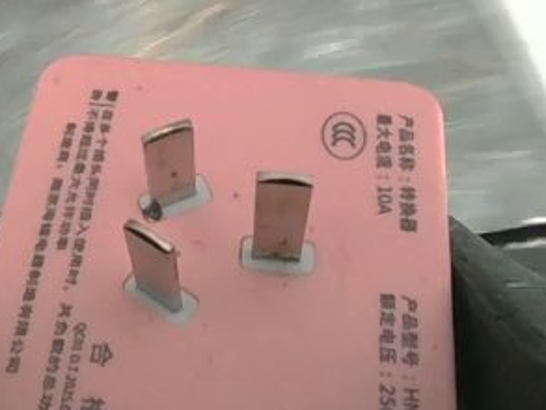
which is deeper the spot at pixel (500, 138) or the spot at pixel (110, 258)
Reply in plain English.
The spot at pixel (500, 138), I'd say.

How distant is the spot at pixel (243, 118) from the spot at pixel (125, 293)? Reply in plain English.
About 3.0 centimeters.

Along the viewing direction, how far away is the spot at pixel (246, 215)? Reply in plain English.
Depth: 10.7 centimeters.

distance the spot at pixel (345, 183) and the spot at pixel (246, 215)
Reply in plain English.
They're about 1.4 centimeters apart.

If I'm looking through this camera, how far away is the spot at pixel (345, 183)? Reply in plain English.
Looks like 11.1 centimeters.

